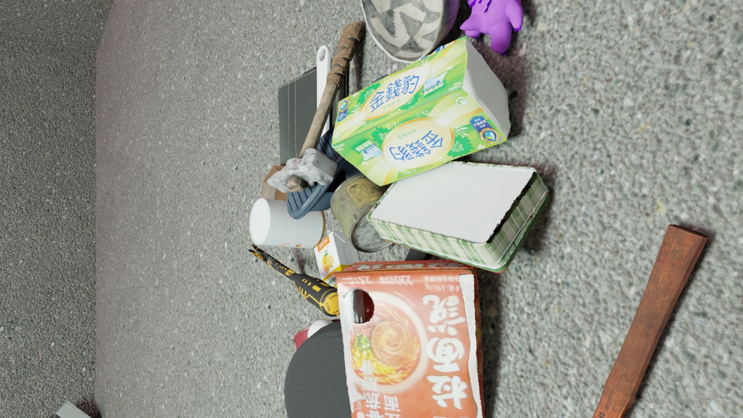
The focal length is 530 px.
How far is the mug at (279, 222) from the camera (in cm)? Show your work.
Edges: (249, 221), (324, 226)
Physical size ≈ 13.1 cm
Size in the image = √((324 - 249)² + (226 - 221)²) = 75 px
Distance from the camera = focal length · physical size / size in the image = 530 · 13.1 / 75 = 92.6 cm
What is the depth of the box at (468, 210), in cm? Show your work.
Edges: (388, 187), (531, 227)
Physical size ≈ 17.3 cm
Size in the image = √((531 - 388)² + (227 - 187)²) = 148 px
Distance from the camera = focal length · physical size / size in the image = 530 · 17.3 / 148 = 62.0 cm
